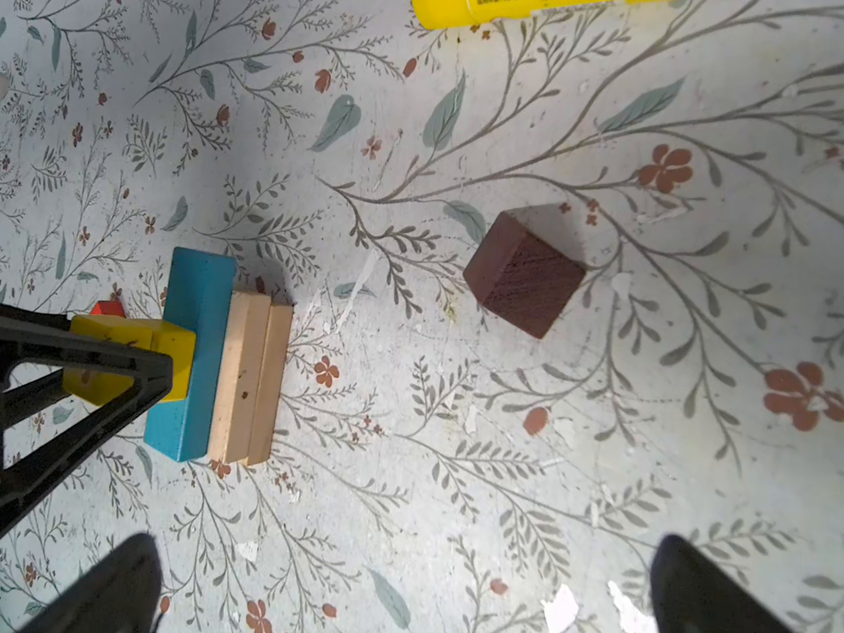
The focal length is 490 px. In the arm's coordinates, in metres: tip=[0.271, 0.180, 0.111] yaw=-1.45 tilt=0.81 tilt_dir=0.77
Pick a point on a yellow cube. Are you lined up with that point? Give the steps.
Yellow cube: pixel (149, 334)
Where the gripper would land if it went straight down: (550, 464)
Offset right in the image ≈ -0.145 m
Offset up in the image ≈ 0.045 m
Image right, in the arm's axes = (cos(yaw), sin(yaw)) = (cos(-1.45), sin(-1.45)) = (0.121, -0.993)
Image up, in the arm's axes = (-sin(yaw), cos(yaw)) = (0.993, 0.121)
Move = offset right · image right + offset up · image up = -0.145 · (0.121, -0.993) + 0.045 · (0.993, 0.121) = (0.027, 0.149) m
Target = tip + move = (0.271, 0.180) + (0.027, 0.149) = (0.298, 0.329) m
Length of the move = √(0.027² + 0.149²) = 0.151 m
Lined up (within 0.02 m)? 0.151 ≥ 0.02, so no
